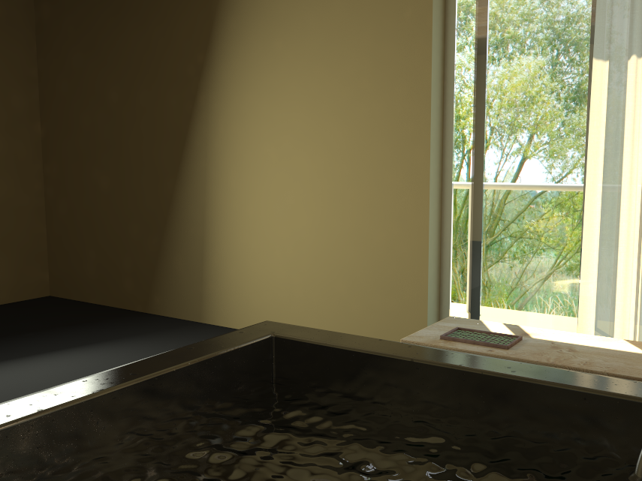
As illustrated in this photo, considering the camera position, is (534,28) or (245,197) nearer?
(534,28)

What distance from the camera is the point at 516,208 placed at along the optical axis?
11.8ft

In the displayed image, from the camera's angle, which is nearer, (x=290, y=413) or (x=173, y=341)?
(x=290, y=413)

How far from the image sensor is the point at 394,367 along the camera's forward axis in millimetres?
1345

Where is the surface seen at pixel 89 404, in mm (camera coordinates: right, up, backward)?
(-386, -275, -1122)

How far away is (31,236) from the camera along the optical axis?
563 cm

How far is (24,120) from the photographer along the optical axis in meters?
5.52

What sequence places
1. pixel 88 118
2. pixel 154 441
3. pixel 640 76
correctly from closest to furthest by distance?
pixel 154 441, pixel 640 76, pixel 88 118

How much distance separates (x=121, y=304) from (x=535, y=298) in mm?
3226

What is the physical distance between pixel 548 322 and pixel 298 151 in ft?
5.90

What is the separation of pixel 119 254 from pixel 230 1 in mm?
2119

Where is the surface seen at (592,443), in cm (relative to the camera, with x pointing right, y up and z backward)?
(47, -35, -113)

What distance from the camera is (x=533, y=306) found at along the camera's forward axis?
3581 millimetres

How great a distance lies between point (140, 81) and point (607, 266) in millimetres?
3462

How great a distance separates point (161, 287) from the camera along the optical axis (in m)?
5.00

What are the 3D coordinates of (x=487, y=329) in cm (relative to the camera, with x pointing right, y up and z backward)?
(74, -40, -295)

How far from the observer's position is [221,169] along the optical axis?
4542 millimetres

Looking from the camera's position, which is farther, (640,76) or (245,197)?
(245,197)

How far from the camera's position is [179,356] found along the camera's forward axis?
1.35 meters

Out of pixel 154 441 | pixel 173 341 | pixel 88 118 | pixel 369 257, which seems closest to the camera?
pixel 154 441

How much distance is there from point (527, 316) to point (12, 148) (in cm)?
422

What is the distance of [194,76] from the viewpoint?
4.60 m

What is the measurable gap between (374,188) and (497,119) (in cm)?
79
